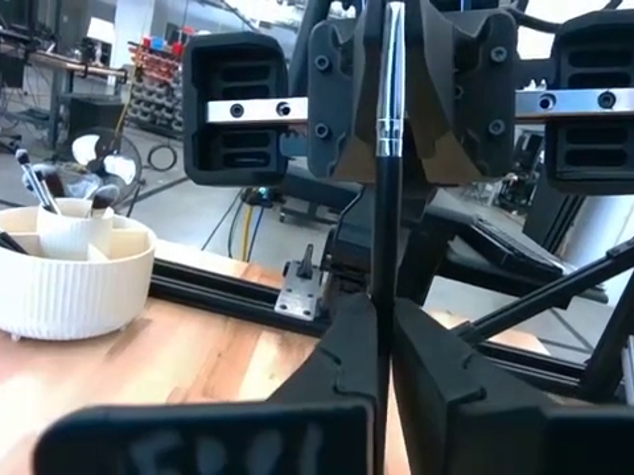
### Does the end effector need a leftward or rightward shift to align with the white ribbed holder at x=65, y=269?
Left.

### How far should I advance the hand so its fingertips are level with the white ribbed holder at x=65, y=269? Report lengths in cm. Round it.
23 centimeters.

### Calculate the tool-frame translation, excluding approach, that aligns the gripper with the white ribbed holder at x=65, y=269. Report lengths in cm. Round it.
25 centimeters to the left / 9 centimeters down.

